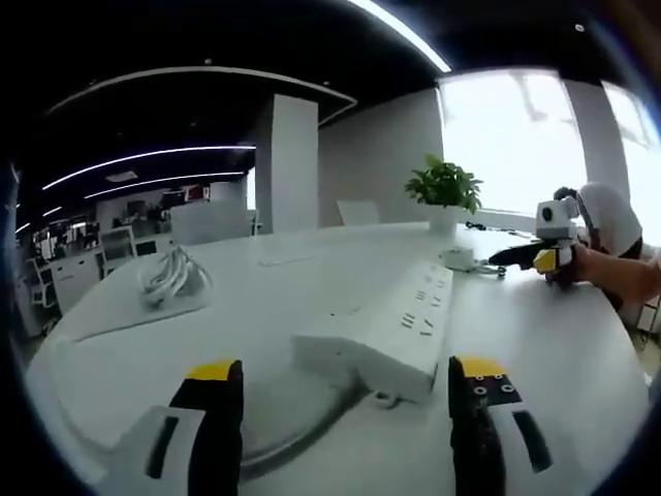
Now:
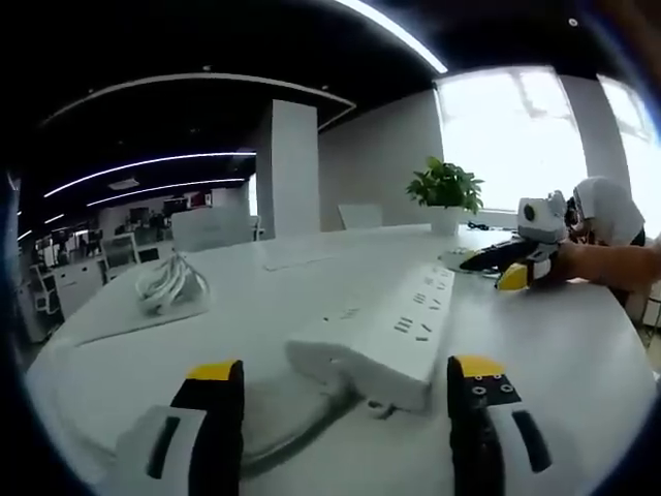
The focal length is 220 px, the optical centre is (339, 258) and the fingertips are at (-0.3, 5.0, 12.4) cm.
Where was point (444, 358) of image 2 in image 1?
[446, 356]
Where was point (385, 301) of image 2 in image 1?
[388, 298]
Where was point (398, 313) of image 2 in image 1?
[401, 309]
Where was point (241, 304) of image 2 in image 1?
[244, 299]
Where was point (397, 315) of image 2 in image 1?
[400, 311]
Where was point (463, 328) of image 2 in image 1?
[463, 325]
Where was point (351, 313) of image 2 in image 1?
[355, 309]
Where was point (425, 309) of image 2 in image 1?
[426, 306]
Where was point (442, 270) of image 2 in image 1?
[441, 268]
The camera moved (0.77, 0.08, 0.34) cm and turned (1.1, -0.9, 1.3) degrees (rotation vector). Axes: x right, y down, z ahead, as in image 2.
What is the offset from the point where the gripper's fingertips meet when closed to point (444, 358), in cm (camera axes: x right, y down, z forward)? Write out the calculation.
In image 1: (446, 356)
Lens distortion: large, but it mostly cancels out here
With the camera's turn undone = (446, 356) rotated by (-1.1, 0.9, -1.3) degrees = (454, 359)
Disparity in x = 454 - 444 = 10 px
Pixels from centre = 454 - 339 = 115 px
Depth = (focal length × move right - pixels from centre × move ahead) / disparity = (220 × 0.77 - 115 × 0.34) / 10 = (169.4 - 39.1) / 10 = 130.3 / 10 = 13.0 cm
Right of the camera ≈ 7.4 cm
Down from the camera ≈ 7.0 cm
From the fingertips = (right, down, depth) - fingertips = (7.4, 7.0, 13.0) - (-0.3, 5.0, 12.4) = (7.7, 2.0, 0.6) cm
Between the fingers? no
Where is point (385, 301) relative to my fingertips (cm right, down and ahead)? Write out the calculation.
In image 1: (388, 298)
Lens distortion: small
With the camera's turn undone = (388, 298) rotated by (-1.1, 0.9, -1.3) degrees = (393, 301)
Disparity in x = 393 - 385 = 8 px, too small to triangulate
Estimated depth ≈ 16.3 cm
Right of the camera = (x - centre x) × depth / focal length = (385 - 339) × 16.3 / 220 = 3.4 cm
Down from the camera = (y - centre y) × depth / focal length = (301 - 258) × 16.3 / 220 = 3.2 cm
From the fingertips = (right, down, depth) - fingertips = (3.4, 3.2, 16.3) - (-0.3, 5.0, 12.4) = (3.7, -1.8, 3.9) cm
Between the fingers? no
